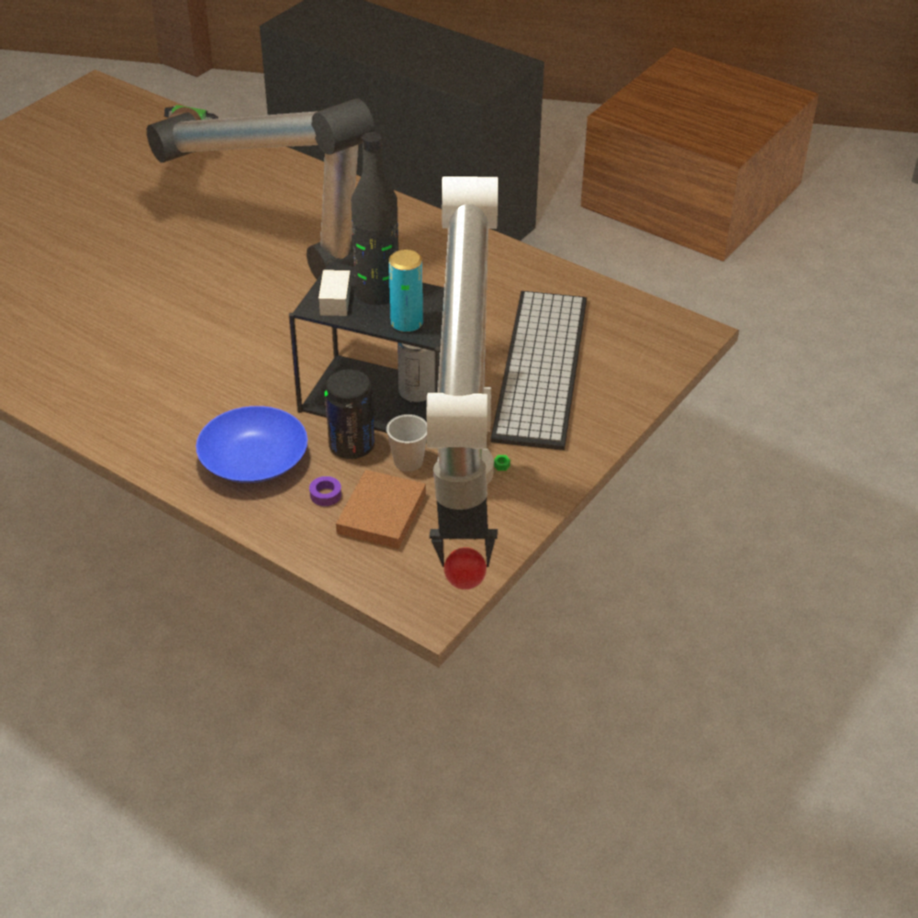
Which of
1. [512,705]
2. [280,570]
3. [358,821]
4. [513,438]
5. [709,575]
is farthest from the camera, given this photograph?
[709,575]

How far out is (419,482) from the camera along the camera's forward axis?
2.434 meters

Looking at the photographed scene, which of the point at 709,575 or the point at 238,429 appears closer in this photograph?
the point at 238,429

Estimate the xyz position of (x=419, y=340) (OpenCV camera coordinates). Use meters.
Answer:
(-0.064, -0.196, 2.403)

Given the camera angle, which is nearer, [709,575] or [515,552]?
[515,552]

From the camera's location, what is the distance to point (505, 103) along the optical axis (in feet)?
12.855

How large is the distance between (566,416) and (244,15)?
2.894 meters

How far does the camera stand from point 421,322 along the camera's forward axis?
95.34 inches

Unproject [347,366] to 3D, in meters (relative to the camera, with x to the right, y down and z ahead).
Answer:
(-0.205, -0.170, 2.680)

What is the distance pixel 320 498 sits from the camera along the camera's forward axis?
241.3cm

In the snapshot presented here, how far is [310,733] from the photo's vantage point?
3.029m

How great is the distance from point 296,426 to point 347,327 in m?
0.213

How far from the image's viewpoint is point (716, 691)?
10.224ft

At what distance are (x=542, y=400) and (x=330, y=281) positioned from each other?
0.437 meters

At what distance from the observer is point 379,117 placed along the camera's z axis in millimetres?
4070

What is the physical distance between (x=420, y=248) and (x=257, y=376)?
0.504m

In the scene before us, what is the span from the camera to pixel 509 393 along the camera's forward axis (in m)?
2.615
